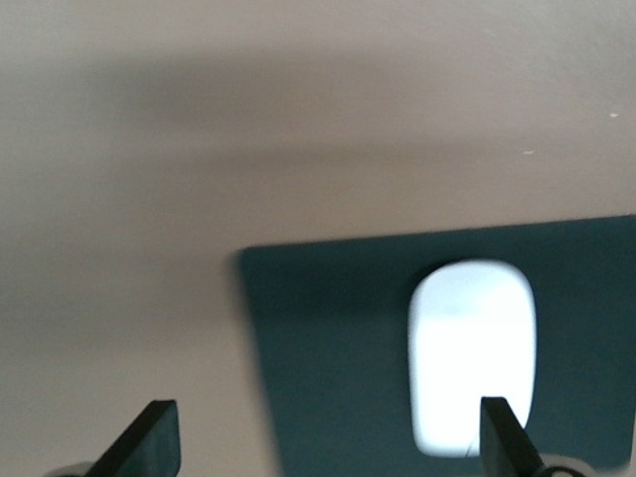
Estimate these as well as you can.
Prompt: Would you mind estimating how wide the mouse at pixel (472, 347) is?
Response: 6.7 cm

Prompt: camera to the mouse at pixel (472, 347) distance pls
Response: 26.9 cm

